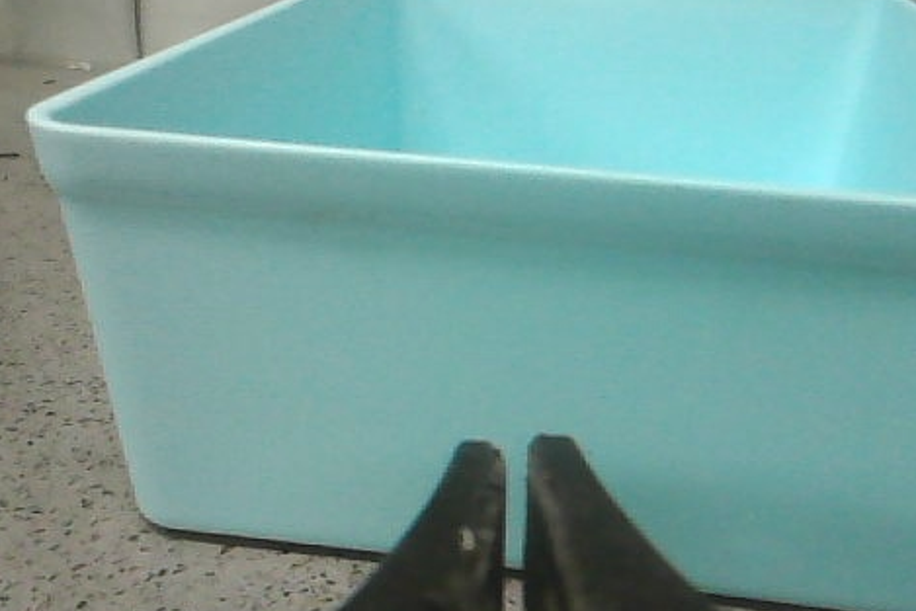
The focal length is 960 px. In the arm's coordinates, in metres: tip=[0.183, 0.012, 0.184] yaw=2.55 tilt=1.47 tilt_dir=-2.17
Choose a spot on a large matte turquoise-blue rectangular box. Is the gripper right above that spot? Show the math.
Large matte turquoise-blue rectangular box: at (782, 243)
Going straight down, the gripper lands: below the image
Gap right in the image ≈ 0.049 m
Gap up in the image ≈ 0.072 m
Image right, in the arm's axes = (cos(yaw), sin(yaw)) = (cos(2.55), sin(2.55)) = (-0.830, 0.558)
Image up, in the arm's axes = (-sin(yaw), cos(yaw)) = (-0.558, -0.830)
Move = gap right × image right + gap up × image up = 0.049 × (-0.830, 0.558) + 0.072 × (-0.558, -0.830) = (-0.081, -0.032) m
Goal = tip + move = (0.183, 0.012) + (-0.081, -0.032) = (0.102, -0.020) m
Distance to move = √((-0.081)² + (-0.032)²) = 0.087 m
Lined up (within 0.02 m)? 0.087 ≥ 0.02, so no
